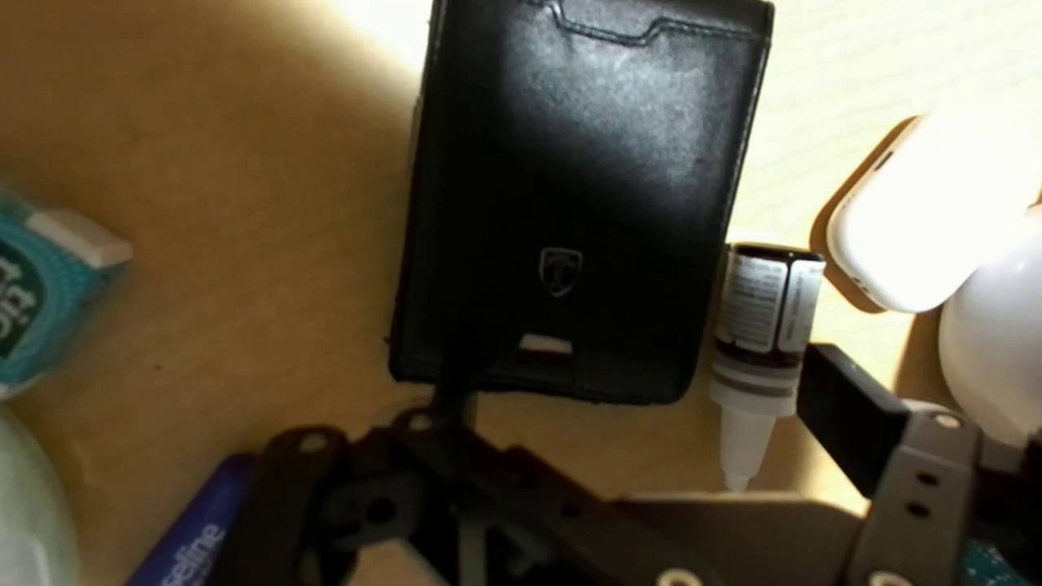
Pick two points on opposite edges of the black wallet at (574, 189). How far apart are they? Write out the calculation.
True size ≈ 8.1 cm
Edges: (413, 171), (730, 207)
Size in pixels = √((730 − 413)² + (207 − 171)²) = 319 px
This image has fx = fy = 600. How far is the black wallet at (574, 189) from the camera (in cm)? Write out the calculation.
Distance from the camera = focal length × true size ÷ size in pixels = 600 × 8.1 ÷ 319 = 15.2 cm
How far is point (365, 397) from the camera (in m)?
0.173
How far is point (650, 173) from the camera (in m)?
0.150
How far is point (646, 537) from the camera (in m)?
0.077
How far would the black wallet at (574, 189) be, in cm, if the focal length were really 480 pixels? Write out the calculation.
Distance from the camera = focal length × true size ÷ size in pixels = 480 × 8.1 ÷ 319 = 12.2 cm
